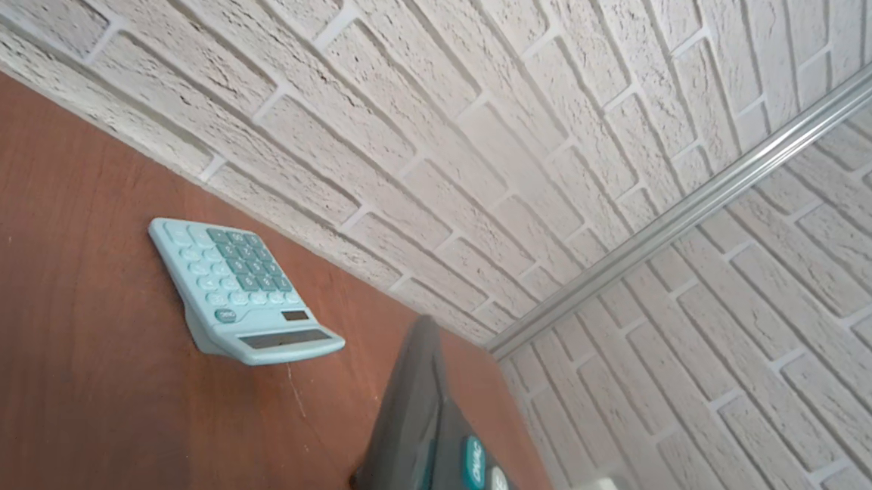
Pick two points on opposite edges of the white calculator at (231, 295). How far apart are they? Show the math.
Real size ≈ 14.8 cm
Opposite edges: (168, 218), (285, 361)
Apparent size = √((285 − 168)² + (361 − 218)²) = 185 px
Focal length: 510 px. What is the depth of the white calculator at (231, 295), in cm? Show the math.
Distance = focal length × real size ÷ apparent size = 510 × 14.8 ÷ 185 = 40.8 cm
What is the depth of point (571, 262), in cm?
82.5
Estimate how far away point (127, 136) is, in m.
0.462
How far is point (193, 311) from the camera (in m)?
0.362
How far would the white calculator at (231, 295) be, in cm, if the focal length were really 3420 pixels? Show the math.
Distance = focal length × real size ÷ apparent size = 3420 × 14.8 ÷ 185 = 273.6 cm
